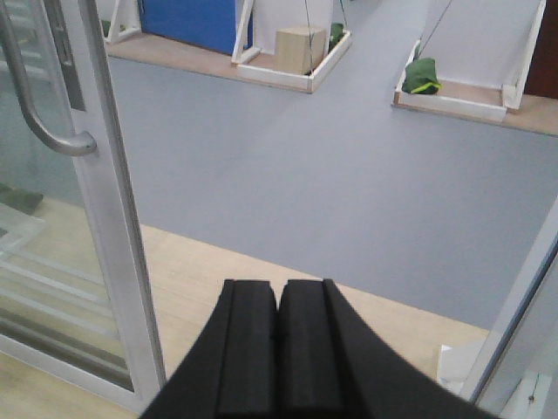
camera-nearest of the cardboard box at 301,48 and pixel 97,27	Pixel 97,27
